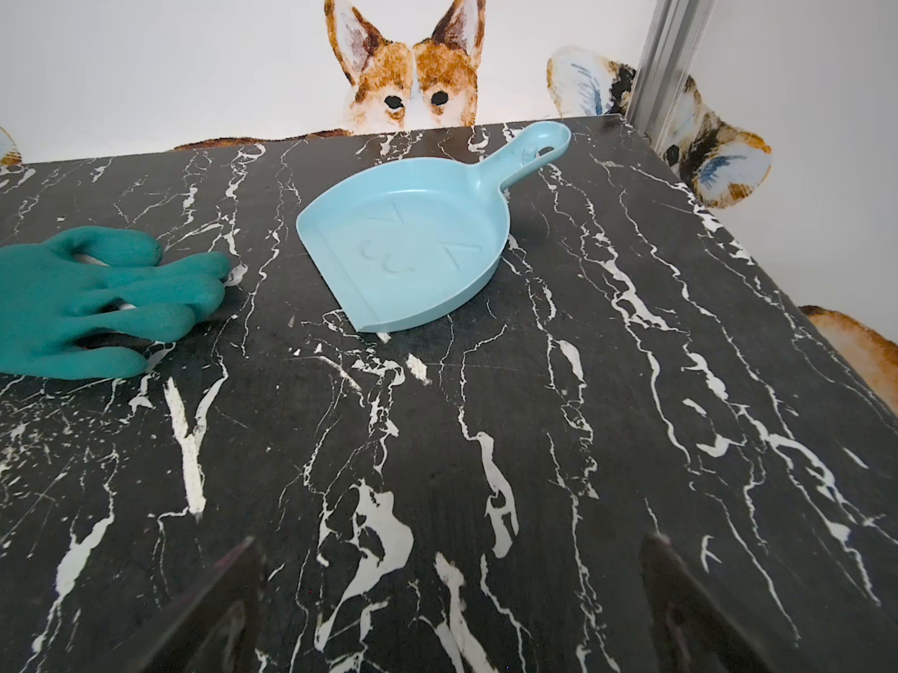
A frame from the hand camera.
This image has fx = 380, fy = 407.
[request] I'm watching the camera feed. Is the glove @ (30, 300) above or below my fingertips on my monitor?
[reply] above
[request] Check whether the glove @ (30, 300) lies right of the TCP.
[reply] no
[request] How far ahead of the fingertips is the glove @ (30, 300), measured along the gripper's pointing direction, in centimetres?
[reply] 14.0 centimetres
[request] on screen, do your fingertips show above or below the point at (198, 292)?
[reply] below
